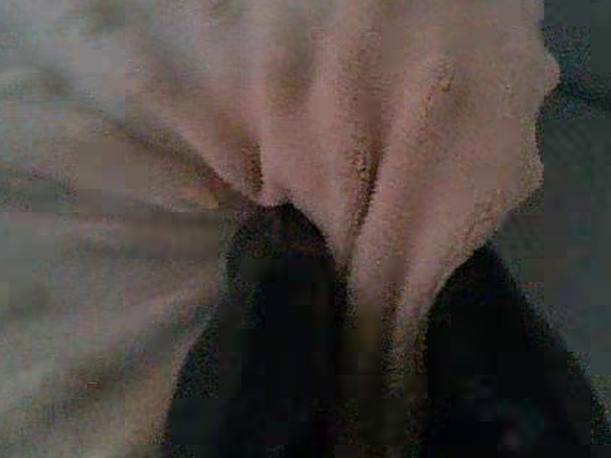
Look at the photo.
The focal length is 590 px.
Depth of the spot at <298, 269> from the viewer, in centimetres?
6.8
Distance of the spot at <451, 250> from camera < 3.6 cm?
No.
what is distance of the spot at <355, 119> to the camera
[centimetres]
7.5
Please tell me the depth of the spot at <547, 349> as seen from the camera. [centimetres]
6.2
The spot at <355, 119> from the spot at <29, 263>, distance, in centimetres?
5.7
From where this photo was taken, how far away is the spot at <29, 263>, in centimetres?
9.4
